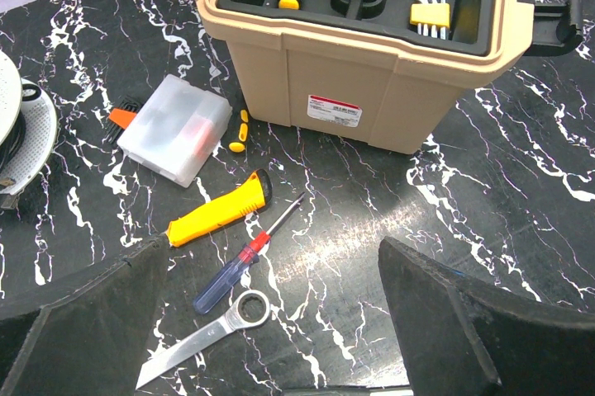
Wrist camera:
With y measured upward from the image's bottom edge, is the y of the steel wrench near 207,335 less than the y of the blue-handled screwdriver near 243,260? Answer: yes
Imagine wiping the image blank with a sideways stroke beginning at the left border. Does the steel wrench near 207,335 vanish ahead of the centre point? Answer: yes
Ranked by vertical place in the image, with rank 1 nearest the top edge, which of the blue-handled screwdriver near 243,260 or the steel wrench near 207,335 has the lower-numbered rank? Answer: the blue-handled screwdriver
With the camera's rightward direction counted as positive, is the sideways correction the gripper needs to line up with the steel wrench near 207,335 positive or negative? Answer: negative
